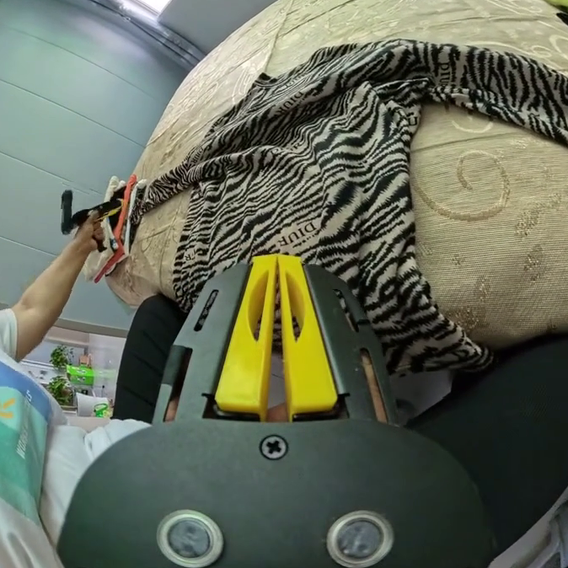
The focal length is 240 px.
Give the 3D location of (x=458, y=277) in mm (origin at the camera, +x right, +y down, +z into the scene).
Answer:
(173, -4, 196)

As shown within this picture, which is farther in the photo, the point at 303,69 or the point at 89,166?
the point at 89,166

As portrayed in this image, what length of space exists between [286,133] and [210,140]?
264 millimetres

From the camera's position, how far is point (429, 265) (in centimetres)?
21.7

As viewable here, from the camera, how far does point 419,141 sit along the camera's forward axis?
0.243 metres

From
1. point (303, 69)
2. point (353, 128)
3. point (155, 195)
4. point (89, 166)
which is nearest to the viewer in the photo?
point (353, 128)

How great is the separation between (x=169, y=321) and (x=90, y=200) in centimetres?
159.6

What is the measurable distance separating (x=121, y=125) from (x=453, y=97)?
2302 millimetres

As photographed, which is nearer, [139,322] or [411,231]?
[411,231]

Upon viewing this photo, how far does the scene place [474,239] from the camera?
7.46 inches

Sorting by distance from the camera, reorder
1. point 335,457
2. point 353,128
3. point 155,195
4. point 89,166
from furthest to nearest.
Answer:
point 89,166, point 155,195, point 353,128, point 335,457

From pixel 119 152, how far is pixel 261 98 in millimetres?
1772

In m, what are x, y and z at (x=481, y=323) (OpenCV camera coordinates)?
(0.195, 0.041, 0.184)

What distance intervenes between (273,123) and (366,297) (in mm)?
379

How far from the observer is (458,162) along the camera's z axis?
0.207 meters

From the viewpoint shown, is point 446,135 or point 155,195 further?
point 155,195

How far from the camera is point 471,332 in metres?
0.191

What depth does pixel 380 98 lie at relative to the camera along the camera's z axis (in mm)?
264

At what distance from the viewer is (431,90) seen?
223 mm

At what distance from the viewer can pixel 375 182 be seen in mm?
249

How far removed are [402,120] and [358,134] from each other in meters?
0.066

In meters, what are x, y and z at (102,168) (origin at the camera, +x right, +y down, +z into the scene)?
(-1.425, -0.881, 1.378)

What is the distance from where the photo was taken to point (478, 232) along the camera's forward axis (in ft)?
0.613
